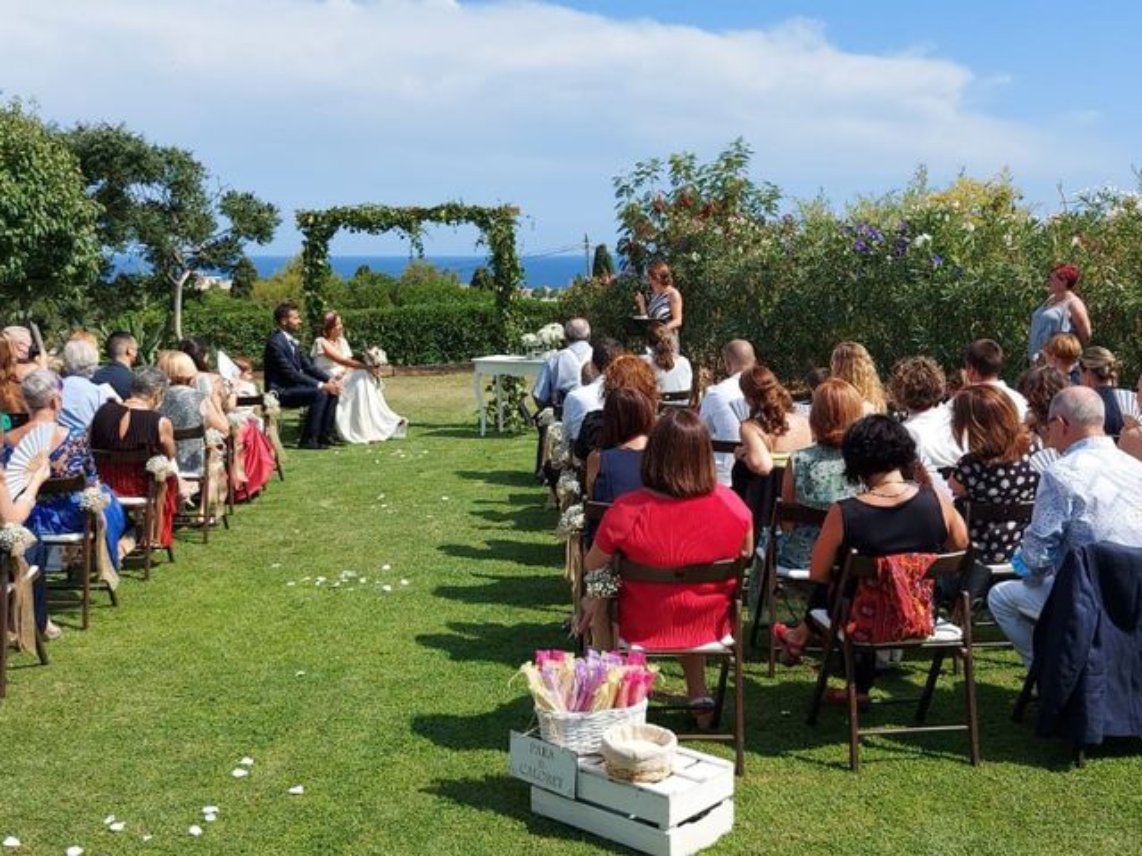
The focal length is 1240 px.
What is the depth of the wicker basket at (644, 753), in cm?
416.0
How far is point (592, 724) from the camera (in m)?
4.332
